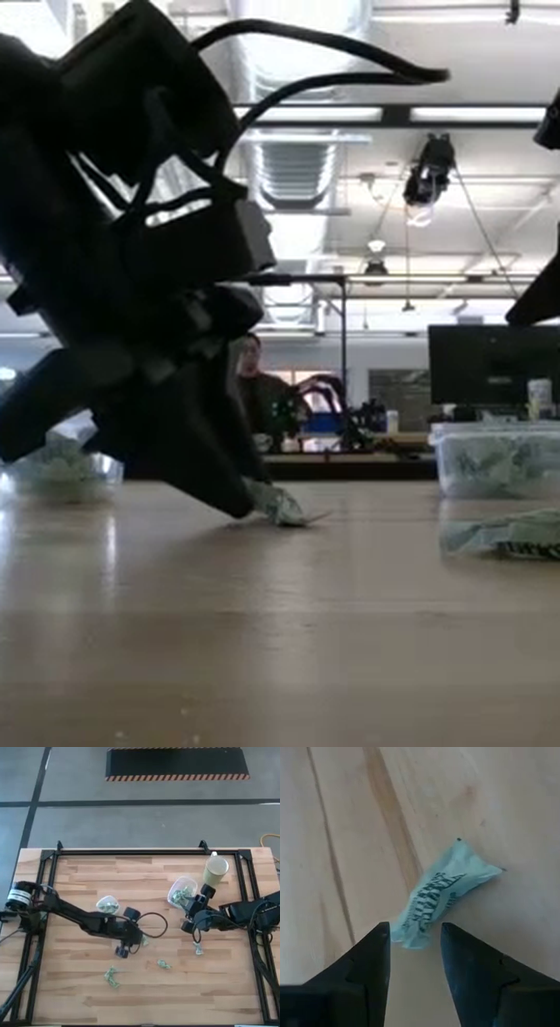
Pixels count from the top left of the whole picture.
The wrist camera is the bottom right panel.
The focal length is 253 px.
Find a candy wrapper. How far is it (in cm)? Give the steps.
Pixel: (442, 895)
Opposite edges: (398, 942), (478, 856)
Apparent size = sqrt((478 - 398)^2 + (942 - 856)^2) = 117 px
Real size ≈ 5.3 cm
Distance = focal length * real size / apparent size = 253 * 5.3 / 117 = 11.5 cm
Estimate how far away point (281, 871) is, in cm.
15.1
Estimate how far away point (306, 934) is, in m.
0.14
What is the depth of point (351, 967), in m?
0.07
